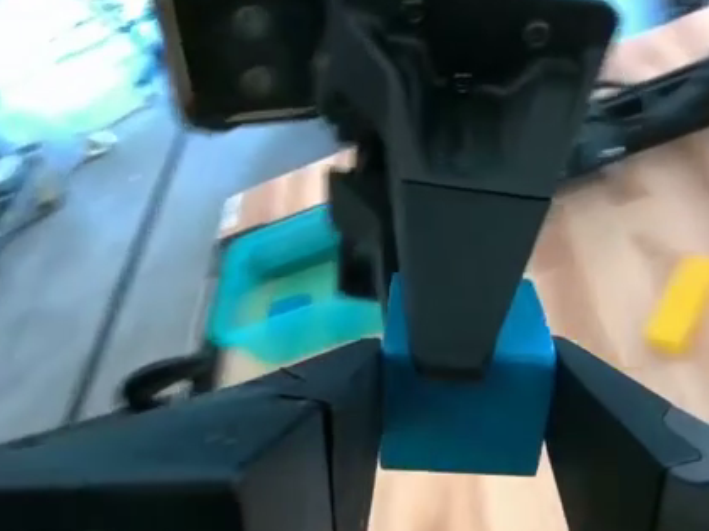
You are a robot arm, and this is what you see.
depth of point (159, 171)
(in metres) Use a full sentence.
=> In camera coordinates, point (159, 171) has a depth of 3.20 m.
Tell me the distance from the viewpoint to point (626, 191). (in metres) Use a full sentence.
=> Point (626, 191) lies at roughly 0.47 m from the camera.
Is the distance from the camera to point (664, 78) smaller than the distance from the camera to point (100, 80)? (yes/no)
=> Yes.
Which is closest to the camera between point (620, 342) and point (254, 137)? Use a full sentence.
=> Between point (620, 342) and point (254, 137), the one more in the foreground is point (620, 342).
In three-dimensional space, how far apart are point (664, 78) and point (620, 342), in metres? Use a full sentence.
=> Going straight from point (664, 78) to point (620, 342) covers 0.28 m.
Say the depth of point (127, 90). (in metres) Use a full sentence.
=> The camera sees point (127, 90) at a depth of 4.31 m.
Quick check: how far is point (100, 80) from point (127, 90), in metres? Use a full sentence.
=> In the real scene, point (100, 80) and point (127, 90) are separated by 0.62 m, point to point.
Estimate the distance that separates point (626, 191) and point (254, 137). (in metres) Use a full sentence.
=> The vector from point (626, 191) to point (254, 137) has a length of 2.68 m.
